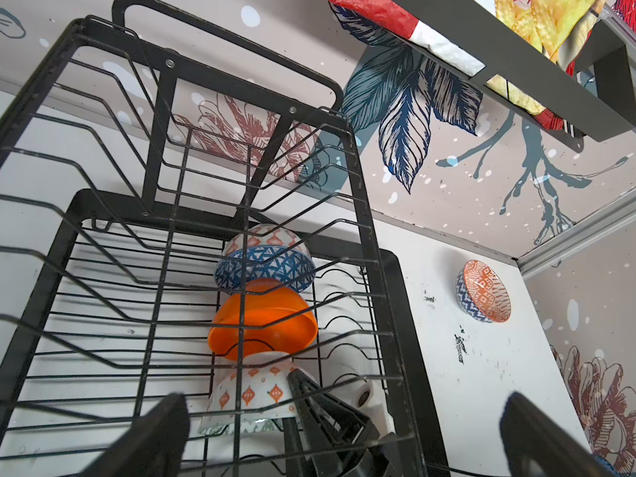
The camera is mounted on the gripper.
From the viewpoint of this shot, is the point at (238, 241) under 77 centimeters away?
Yes
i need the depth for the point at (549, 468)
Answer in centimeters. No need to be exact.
About 7 centimeters.
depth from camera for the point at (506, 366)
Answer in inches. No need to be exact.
I'd estimate 23 inches.
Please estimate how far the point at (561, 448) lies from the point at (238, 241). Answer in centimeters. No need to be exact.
About 33 centimeters.
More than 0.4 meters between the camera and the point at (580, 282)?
Yes
